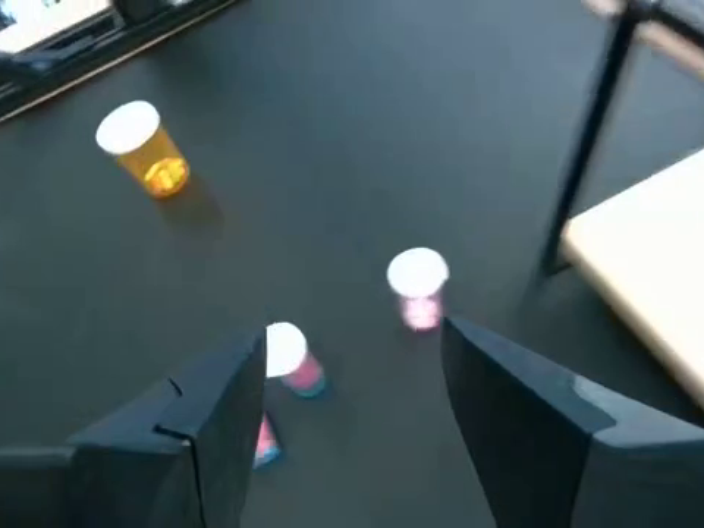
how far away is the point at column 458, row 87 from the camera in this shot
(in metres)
Maybe 0.395m.

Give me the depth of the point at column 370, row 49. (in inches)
Estimated at 17.3in.

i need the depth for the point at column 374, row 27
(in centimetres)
Maybe 45.3cm.

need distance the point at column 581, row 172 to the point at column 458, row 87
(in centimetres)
They're about 20.2cm apart.

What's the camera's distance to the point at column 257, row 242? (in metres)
Roughly 0.355m from the viewpoint.

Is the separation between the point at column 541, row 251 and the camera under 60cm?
yes

